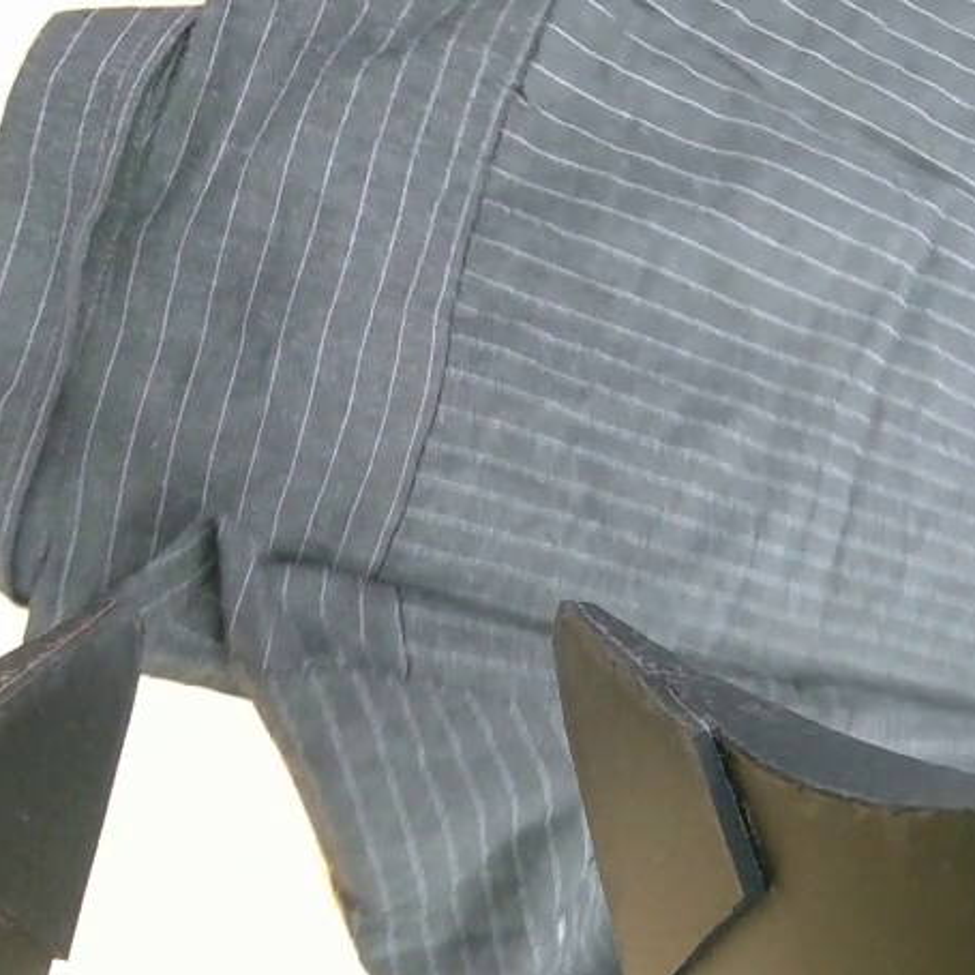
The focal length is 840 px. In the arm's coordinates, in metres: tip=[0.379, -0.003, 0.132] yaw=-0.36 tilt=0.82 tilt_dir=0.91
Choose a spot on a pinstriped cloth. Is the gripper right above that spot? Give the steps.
Pinstriped cloth: pixel (395, 326)
Going straight down, the gripper lands at: (250, 543)
Offset right in the picture ~ 0.043 m
Offset up in the picture ~ 0.064 m
Picture right, in the arm's axes = (cos(yaw), sin(yaw)) = (cos(-0.36), sin(-0.36)) = (0.936, -0.352)
Picture up, in the arm's axes = (-sin(yaw), cos(yaw)) = (0.352, 0.936)
Move = offset right * picture right + offset up * picture up = 0.043 * (0.936, -0.352) + 0.064 * (0.352, 0.936) = (0.063, 0.045) m
New position = tip + move = (0.379, -0.003) + (0.063, 0.045) = (0.442, 0.042) m
Distance to move = sqrt(0.063**2 + 0.045**2) = 0.077 m
Lined up (within 0.02 m)? 0.077 >= 0.02, so no
